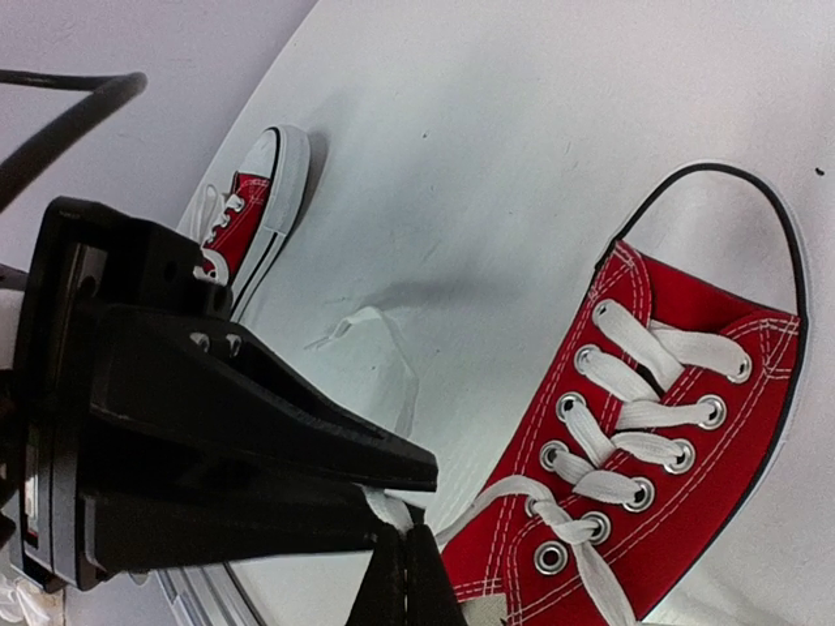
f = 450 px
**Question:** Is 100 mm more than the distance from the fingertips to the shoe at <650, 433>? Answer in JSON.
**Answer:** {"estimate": true}

